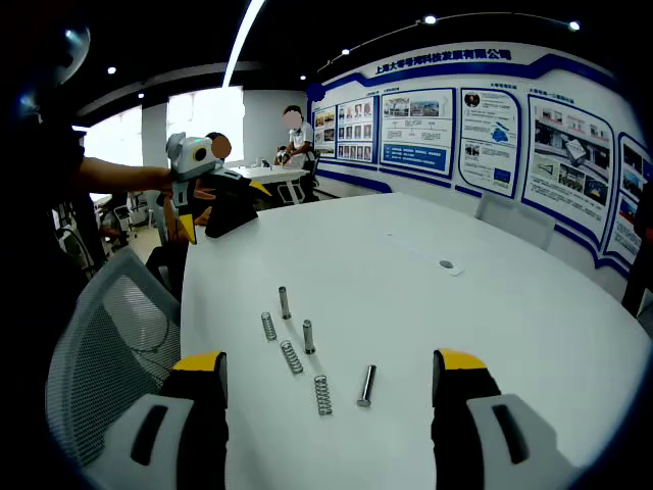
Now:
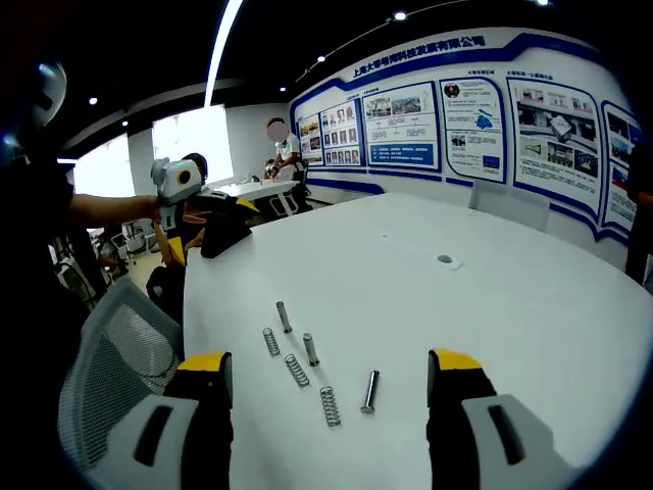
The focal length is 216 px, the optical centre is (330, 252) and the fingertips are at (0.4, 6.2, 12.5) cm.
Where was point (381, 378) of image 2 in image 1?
[378, 373]
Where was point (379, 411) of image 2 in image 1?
[375, 406]
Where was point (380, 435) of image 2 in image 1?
[374, 429]
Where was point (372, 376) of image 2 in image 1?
[370, 370]
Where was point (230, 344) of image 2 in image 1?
[227, 326]
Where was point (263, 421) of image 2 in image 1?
[255, 407]
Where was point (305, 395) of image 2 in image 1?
[298, 382]
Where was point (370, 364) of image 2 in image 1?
[368, 359]
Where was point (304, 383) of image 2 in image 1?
[298, 370]
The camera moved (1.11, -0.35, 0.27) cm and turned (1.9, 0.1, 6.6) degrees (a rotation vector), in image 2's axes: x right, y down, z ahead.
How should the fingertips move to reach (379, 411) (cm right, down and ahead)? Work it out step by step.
Same point in image 1: (375, 406)
Lens distortion: too large to triangulate
Depth ~ 19.4 cm
Right of the camera ~ 5.6 cm
Down from the camera ~ 18.2 cm
Offset = (right, down, depth) - fingertips = (5.6, 18.2, 19.4) - (0.4, 6.2, 12.5) = (5.2, 12.0, 6.9) cm
Between the fingers? no
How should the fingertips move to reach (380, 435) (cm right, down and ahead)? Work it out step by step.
Same point in image 1: (374, 429)
Lens distortion: too large to triangulate
Depth ~ 16.6 cm
Right of the camera ~ 5.4 cm
Down from the camera ~ 19.7 cm
Offset = (right, down, depth) - fingertips = (5.4, 19.7, 16.6) - (0.4, 6.2, 12.5) = (5.0, 13.5, 4.1) cm
Between the fingers? no
